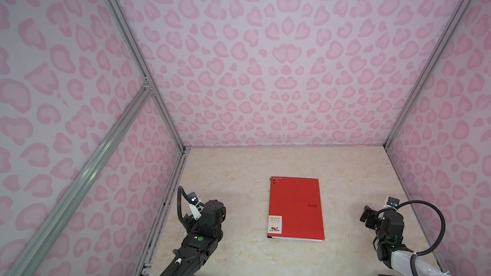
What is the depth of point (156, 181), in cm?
104.5
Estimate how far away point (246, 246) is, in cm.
87.9
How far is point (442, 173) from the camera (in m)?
0.886
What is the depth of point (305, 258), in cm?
84.7
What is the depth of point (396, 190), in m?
1.047
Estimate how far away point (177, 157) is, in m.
1.251
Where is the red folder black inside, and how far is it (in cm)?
(295, 211), 96.3 cm
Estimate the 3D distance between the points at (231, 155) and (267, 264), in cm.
61.5
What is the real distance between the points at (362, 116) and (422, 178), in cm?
40.6
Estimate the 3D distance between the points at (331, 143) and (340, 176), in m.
0.251
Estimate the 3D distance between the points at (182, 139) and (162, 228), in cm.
51.2
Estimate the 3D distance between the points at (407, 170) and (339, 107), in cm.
47.7
